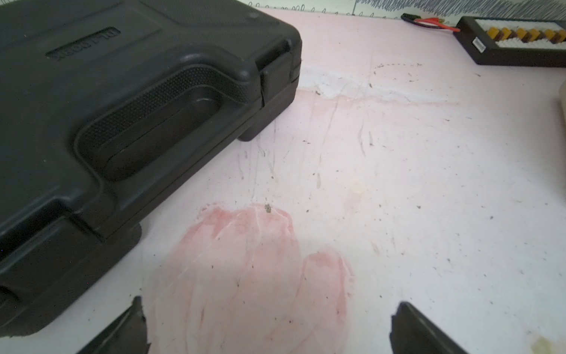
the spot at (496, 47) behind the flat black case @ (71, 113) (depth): 16.4 cm
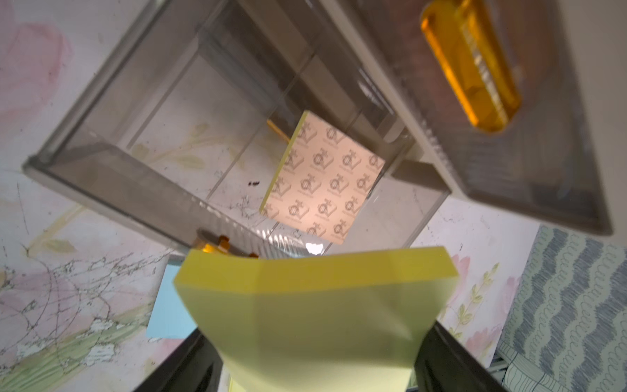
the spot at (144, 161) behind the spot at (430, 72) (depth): 12.5 cm
